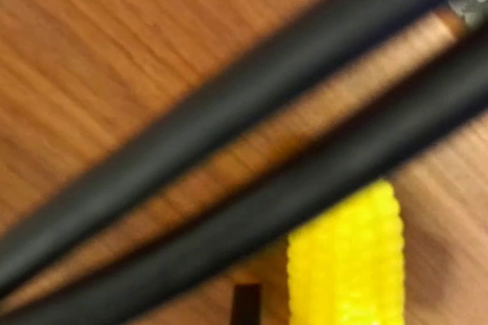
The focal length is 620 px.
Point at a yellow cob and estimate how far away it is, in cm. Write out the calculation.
Position in the image: (345, 250)
Edges: (290, 318), (402, 315)
Size in pixels = √((402 − 290)² + (318 − 315)²) = 112 px
Real size ≈ 2.9 cm
Depth = focal length × real size ÷ size in pixels = 620 × 2.9 ÷ 112 = 16.1 cm
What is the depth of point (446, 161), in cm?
18.1
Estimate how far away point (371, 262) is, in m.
0.152
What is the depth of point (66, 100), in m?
0.156
